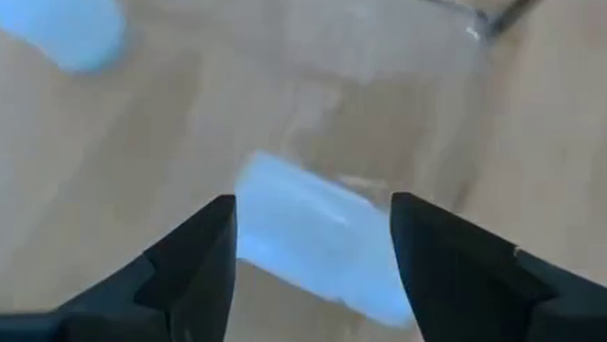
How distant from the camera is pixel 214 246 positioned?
0.079m

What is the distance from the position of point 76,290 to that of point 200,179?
0.190 feet

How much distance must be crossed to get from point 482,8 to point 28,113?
0.685ft

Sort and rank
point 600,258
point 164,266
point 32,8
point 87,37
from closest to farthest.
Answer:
point 164,266
point 32,8
point 87,37
point 600,258

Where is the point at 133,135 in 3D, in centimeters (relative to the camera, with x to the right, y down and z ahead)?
(-6.4, -1.3, 16.3)

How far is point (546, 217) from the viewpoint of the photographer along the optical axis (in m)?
0.207

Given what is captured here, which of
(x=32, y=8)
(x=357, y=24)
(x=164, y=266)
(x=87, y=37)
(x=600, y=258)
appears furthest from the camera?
(x=600, y=258)

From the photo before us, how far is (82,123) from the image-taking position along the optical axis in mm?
163

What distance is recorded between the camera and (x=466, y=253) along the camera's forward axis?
3.06 inches

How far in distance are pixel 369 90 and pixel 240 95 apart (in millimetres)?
48

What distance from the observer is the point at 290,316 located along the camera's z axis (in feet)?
0.514

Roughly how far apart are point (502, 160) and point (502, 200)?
0.060ft

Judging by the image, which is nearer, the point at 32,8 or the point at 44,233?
the point at 32,8

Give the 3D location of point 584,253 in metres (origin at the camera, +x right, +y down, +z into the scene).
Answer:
(0.123, 0.036, 0.206)

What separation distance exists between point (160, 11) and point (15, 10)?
5.8cm

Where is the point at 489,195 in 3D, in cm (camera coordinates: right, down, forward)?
(8.3, 1.1, 20.8)

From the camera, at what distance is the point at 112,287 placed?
0.063 m

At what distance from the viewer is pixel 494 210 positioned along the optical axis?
0.207 meters

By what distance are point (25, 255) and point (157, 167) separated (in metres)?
0.056

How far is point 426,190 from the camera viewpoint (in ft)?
0.670

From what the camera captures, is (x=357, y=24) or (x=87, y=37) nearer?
(x=87, y=37)

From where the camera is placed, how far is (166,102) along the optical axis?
0.541ft

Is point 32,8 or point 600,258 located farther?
point 600,258
